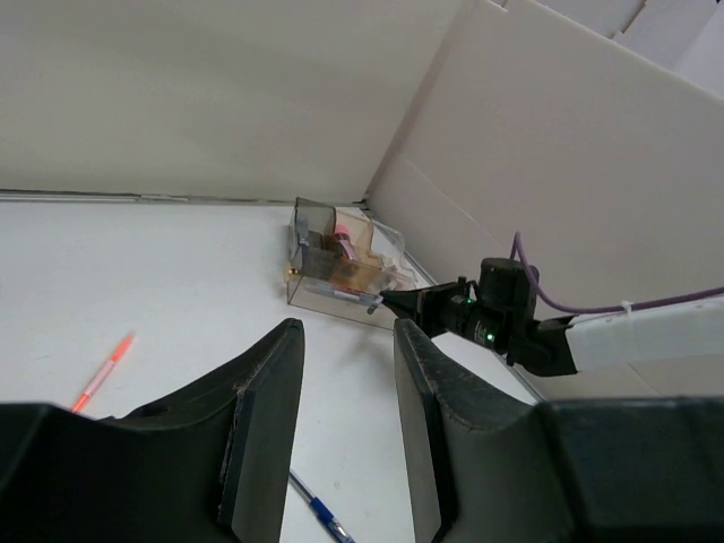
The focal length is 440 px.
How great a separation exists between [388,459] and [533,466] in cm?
57.8

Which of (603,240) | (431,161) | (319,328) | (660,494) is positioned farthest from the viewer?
(431,161)

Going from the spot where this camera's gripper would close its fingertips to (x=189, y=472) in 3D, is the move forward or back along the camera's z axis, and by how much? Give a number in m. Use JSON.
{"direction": "back", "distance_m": 0.096}

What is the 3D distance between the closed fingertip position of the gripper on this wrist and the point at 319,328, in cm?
55.7

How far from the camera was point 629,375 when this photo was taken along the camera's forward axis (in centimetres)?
77.9

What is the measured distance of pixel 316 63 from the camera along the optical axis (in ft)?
2.583

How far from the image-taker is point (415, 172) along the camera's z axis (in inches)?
41.16

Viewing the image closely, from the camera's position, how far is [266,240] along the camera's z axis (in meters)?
0.815

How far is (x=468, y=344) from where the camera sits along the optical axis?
2.844 feet

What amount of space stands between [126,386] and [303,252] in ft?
1.128

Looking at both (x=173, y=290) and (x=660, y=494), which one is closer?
(x=660, y=494)

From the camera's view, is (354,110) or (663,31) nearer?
(354,110)

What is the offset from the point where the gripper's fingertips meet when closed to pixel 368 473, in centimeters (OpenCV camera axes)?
(1.0, 22.4, 39.2)

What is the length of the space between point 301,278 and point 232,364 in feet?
2.024

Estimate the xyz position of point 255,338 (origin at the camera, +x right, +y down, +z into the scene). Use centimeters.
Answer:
(-15.4, 8.6, 62.1)

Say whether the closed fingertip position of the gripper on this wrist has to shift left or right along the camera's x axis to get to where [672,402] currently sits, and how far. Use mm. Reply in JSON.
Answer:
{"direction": "right", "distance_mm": 30}

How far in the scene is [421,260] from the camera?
106.4 cm

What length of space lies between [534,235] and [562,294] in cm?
12.5

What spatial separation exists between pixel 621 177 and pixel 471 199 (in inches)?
11.55

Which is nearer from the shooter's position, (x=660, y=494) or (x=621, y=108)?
(x=660, y=494)

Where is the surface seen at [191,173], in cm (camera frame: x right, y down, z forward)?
(-31.0, -18.6, 78.9)

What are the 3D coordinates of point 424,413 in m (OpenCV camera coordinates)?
(0.010, 0.023, 0.075)

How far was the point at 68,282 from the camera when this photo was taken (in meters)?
0.547

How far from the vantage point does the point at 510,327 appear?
0.568 m

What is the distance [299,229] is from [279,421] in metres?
0.728

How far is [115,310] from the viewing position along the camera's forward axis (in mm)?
548

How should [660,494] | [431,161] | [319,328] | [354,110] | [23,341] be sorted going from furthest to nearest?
[431,161]
[354,110]
[319,328]
[23,341]
[660,494]
